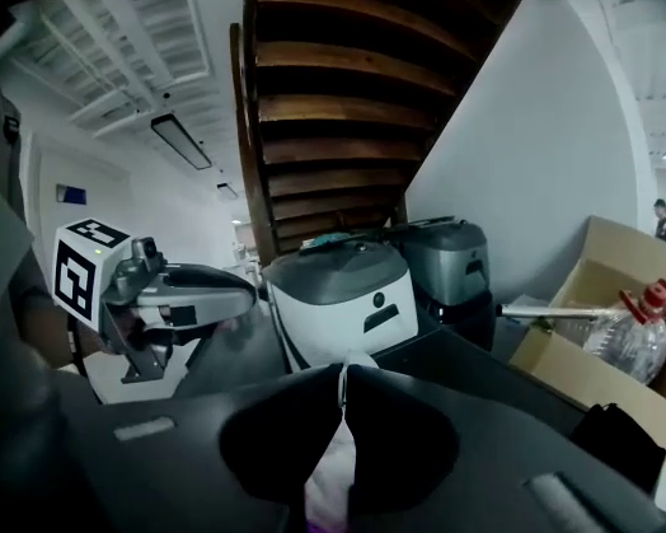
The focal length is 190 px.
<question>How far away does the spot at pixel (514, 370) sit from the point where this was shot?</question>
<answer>27.0 centimetres</answer>
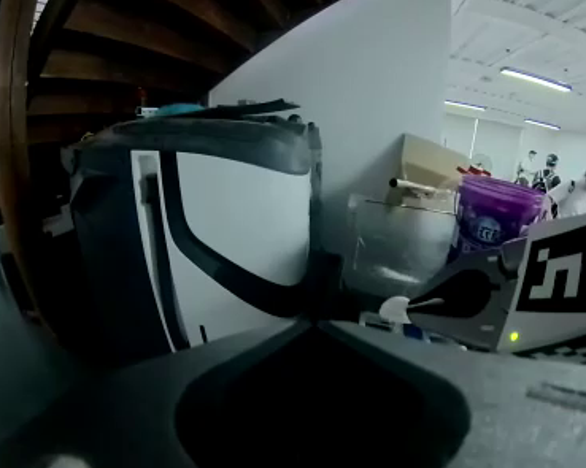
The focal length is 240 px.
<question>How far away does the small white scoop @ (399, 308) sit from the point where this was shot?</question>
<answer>25.1 centimetres</answer>
